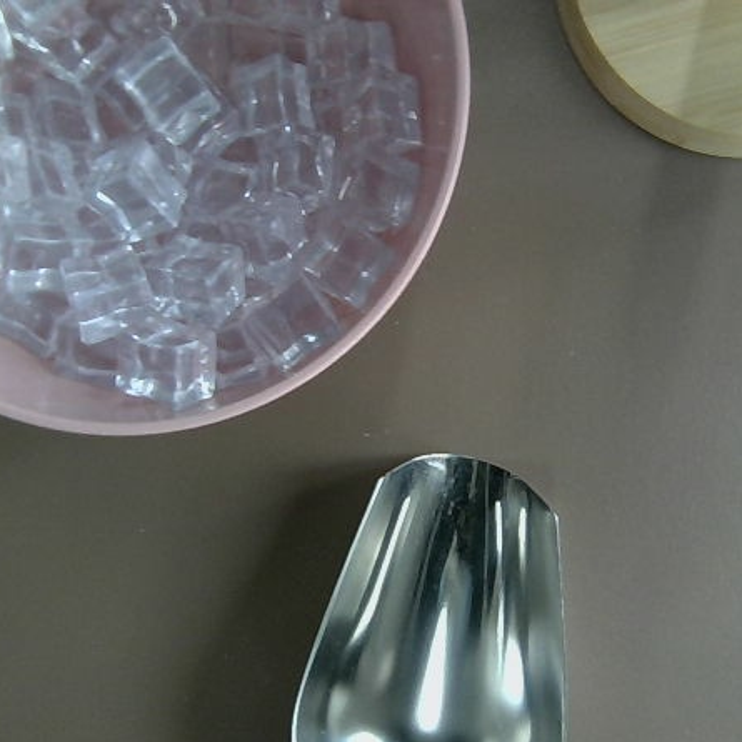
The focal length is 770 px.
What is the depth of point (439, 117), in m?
0.235
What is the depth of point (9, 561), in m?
0.318
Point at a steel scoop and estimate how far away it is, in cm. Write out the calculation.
Location: (432, 692)
Opposite edges: (320, 627), (562, 627)
Span in the image = 562 − 320 = 242 px
Physical span ≈ 9.2 cm
Distance from the camera = focal length × physical span / span in the image = 770 × 9.2 / 242 = 29.3 cm
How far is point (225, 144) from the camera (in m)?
0.271
